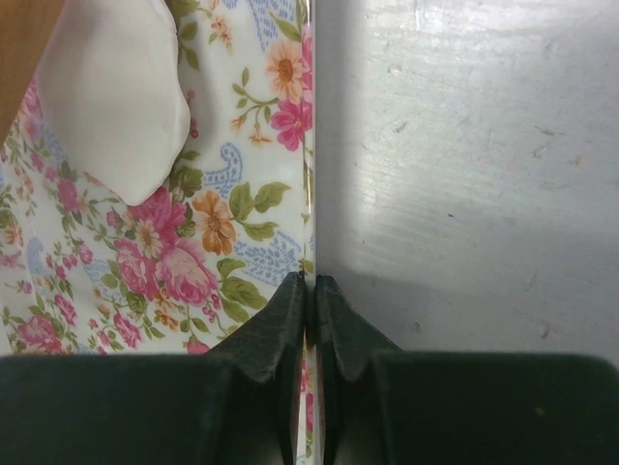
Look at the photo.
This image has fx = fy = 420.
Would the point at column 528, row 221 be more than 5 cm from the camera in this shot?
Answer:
Yes
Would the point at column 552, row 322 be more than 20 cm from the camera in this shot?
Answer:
No
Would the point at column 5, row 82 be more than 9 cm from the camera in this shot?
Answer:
Yes
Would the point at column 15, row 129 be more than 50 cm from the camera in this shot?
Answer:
No
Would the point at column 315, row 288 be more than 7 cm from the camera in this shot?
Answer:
Yes
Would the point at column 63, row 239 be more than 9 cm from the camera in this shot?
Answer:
Yes
